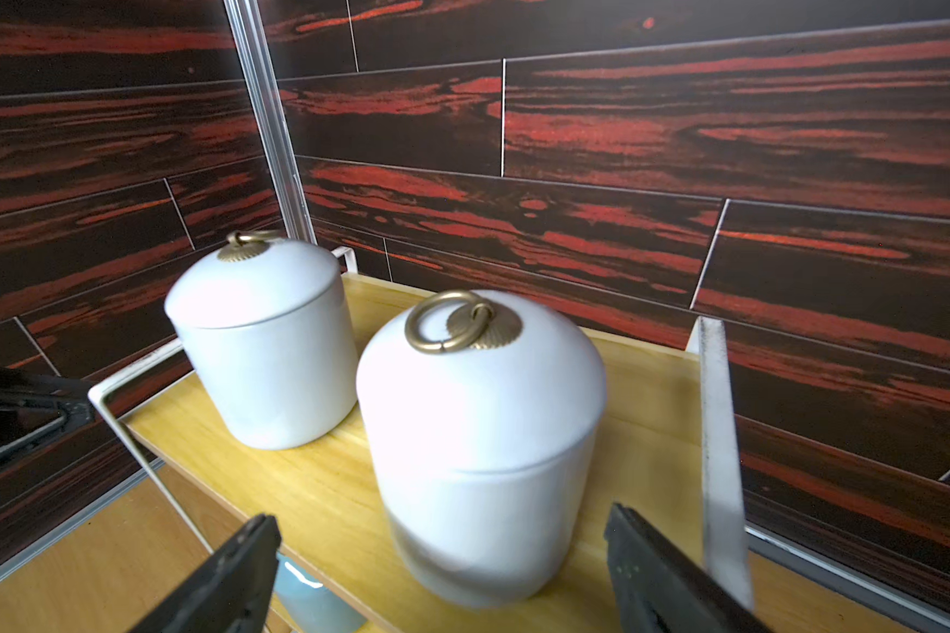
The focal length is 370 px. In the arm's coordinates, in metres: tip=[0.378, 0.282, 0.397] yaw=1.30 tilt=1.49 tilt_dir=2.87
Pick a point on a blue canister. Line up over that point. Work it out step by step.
Blue canister: pixel (327, 619)
Spot straight below the gripper: (436, 531)
Error right in the image ~ -0.087 m
Error up in the image ~ 0.062 m (as if seen from straight overhead; perspective puts the point's pixel below the landing spot)
Image right, in the arm's axes = (cos(yaw), sin(yaw)) = (cos(1.30), sin(1.30)) = (0.267, 0.964)
Image up, in the arm's axes = (-sin(yaw), cos(yaw)) = (-0.964, 0.267)
Move = error right * image right + error up * image up = -0.087 * (0.267, 0.964) + 0.062 * (-0.964, 0.267) = (-0.083, -0.067) m
Goal = tip + move = (0.378, 0.282) + (-0.083, -0.067) = (0.295, 0.215) m
Distance to move = sqrt((-0.083)**2 + (-0.067)**2) = 0.107 m
Lined up already (within 0.02 m)? 0.107 >= 0.02, so no
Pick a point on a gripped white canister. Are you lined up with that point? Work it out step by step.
Gripped white canister: pixel (259, 316)
Spot straight below the gripper: (436, 531)
Error right in the image ~ -0.070 m
Error up in the image ~ 0.071 m
Image right, in the arm's axes = (cos(yaw), sin(yaw)) = (cos(1.30), sin(1.30)) = (0.267, 0.964)
Image up, in the arm's axes = (-sin(yaw), cos(yaw)) = (-0.964, 0.267)
Move = error right * image right + error up * image up = -0.070 * (0.267, 0.964) + 0.071 * (-0.964, 0.267) = (-0.087, -0.049) m
Goal = tip + move = (0.378, 0.282) + (-0.087, -0.049) = (0.291, 0.233) m
Distance to move = sqrt((-0.087)**2 + (-0.049)**2) = 0.100 m
Lined up (within 0.02 m)? 0.100 >= 0.02, so no
